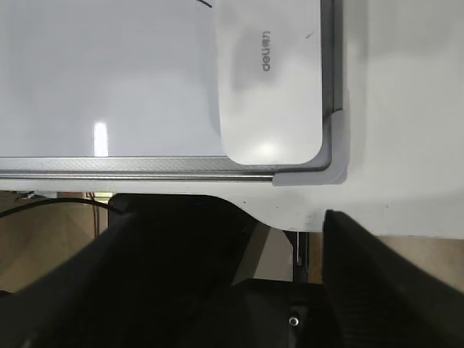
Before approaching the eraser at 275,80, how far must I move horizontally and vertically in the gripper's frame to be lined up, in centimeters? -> The gripper should go 2.8 centimeters to the right and 3.0 centimeters up.
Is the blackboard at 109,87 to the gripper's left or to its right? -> Looks like left.
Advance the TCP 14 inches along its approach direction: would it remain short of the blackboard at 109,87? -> No
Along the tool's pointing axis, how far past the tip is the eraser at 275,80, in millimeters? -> 108 millimeters from the fingertips.
